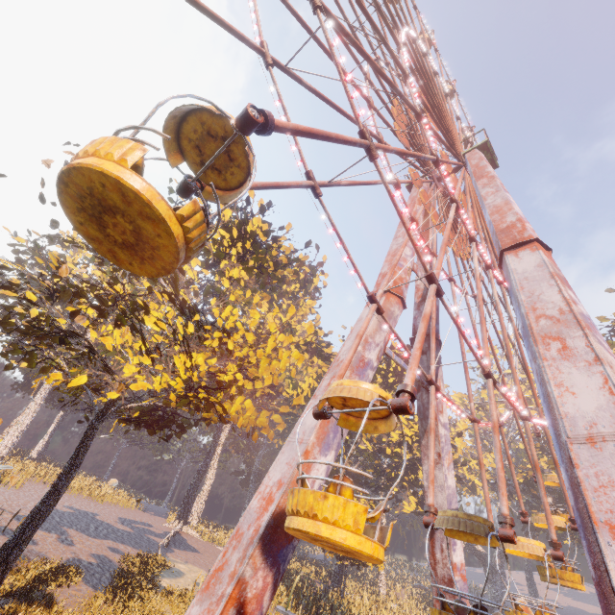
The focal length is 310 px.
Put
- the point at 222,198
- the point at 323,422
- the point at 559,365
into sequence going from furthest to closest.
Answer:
the point at 323,422 > the point at 559,365 > the point at 222,198

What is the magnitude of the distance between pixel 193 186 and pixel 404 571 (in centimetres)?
8076

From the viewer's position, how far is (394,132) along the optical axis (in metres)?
17.9

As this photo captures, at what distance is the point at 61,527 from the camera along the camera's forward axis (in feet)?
67.1

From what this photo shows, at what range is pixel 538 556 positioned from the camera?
453 inches

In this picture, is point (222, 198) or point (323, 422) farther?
point (323, 422)

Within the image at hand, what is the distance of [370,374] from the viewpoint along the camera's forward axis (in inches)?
476

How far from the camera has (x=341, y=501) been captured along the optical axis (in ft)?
14.8

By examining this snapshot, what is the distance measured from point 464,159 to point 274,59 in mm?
16746

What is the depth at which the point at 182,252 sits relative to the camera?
12.8ft

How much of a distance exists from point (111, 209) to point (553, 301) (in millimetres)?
10030

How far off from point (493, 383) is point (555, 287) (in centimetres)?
390

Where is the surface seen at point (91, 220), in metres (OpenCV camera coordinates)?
(-2.71, -1.09, 3.86)

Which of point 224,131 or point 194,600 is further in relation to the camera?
point 194,600

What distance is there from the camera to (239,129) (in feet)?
15.5

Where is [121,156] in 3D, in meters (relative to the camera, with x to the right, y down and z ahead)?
(-2.03, -1.66, 3.37)

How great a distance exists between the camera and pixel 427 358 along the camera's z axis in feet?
54.8

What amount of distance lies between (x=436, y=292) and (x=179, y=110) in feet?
25.1

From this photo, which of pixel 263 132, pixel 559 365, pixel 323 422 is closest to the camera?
pixel 263 132

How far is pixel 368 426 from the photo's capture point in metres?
6.78

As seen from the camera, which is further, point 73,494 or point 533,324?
point 73,494

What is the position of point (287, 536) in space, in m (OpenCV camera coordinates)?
(-0.50, 5.80, 7.79)

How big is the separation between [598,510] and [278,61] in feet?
43.3
